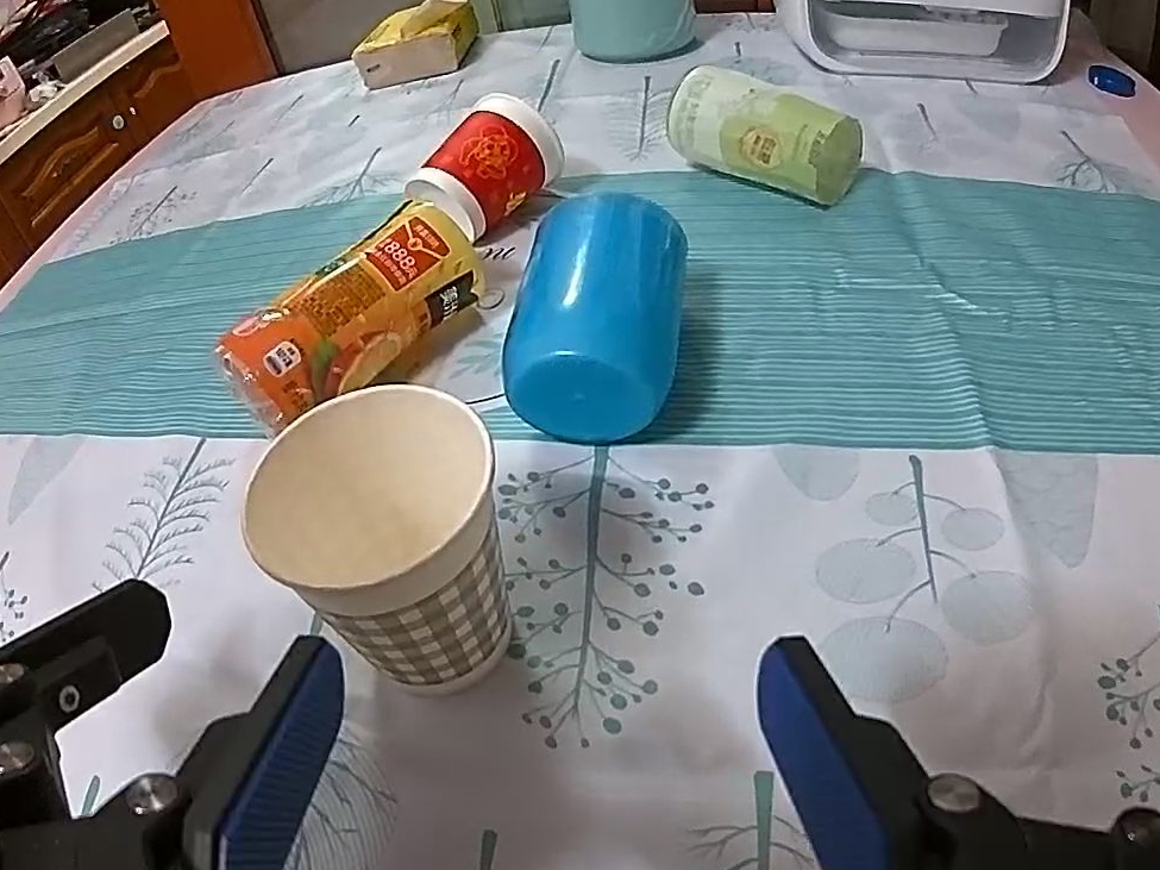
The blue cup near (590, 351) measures 65 millimeters across.
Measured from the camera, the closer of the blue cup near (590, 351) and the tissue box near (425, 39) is the blue cup.
